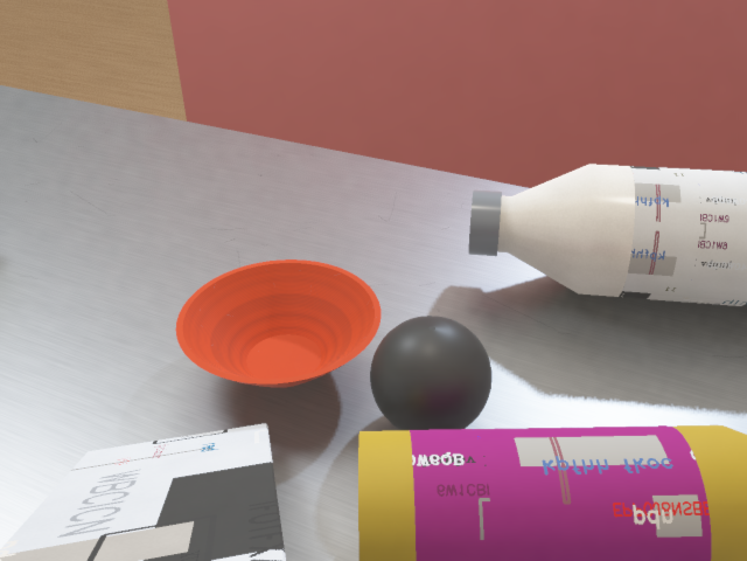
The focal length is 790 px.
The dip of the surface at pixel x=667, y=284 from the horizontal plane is 74°.
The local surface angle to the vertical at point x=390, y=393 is 15°.
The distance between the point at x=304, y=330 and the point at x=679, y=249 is 0.161 meters.
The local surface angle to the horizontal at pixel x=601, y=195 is 30°.
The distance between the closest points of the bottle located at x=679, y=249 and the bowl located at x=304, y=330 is 0.054 meters.
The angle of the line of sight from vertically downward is 55°.
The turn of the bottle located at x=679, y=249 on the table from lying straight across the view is 9°.
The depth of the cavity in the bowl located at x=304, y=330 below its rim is 0.022 meters.
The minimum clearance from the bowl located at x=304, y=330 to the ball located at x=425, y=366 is 0.005 meters.
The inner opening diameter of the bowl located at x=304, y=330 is 0.077 meters.
